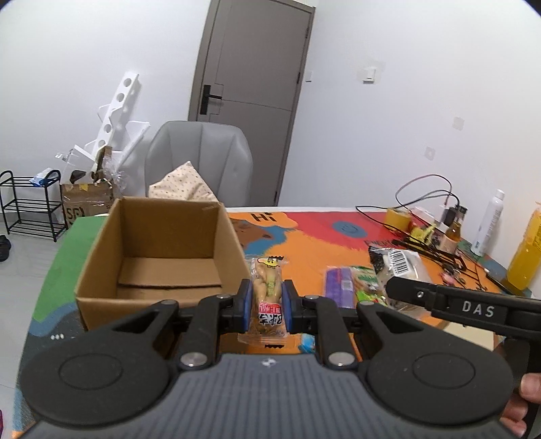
Which is further into the scene, the small brown bottle at (451, 236) or the grey chair at (200, 159)? Answer: The grey chair sits farther back.
How far does the open cardboard box at (162, 250) lie from the point of view of this shot? [centimeters] Roughly is fine. Answer: 36 centimetres or so.
For this image, determine the depth of the colourful mat at (321, 236). [centimeters] Roughly is fine. Answer: Approximately 56 centimetres.
Please tell me the depth of the spot at pixel (297, 220) as seen from the camera. [centimeters] Roughly is fine. Answer: About 61 centimetres.
Determine whether the spot at pixel (246, 170) is located at a distance greater than 40 centimetres from the camera. Answer: yes
camera to the spot at pixel (476, 309) distance pls
[centimeters] Roughly is fine. Answer: About 9 centimetres.
From where this photo was taken, how far away is the spot at pixel (384, 260)? [centimeters] Roughly is fine. Answer: Its depth is about 20 centimetres.
Tell me how far it is between the open cardboard box at (162, 250) and the colourful mat at (321, 236). [centimeters] Roughly is fine. Answer: Approximately 34 centimetres.
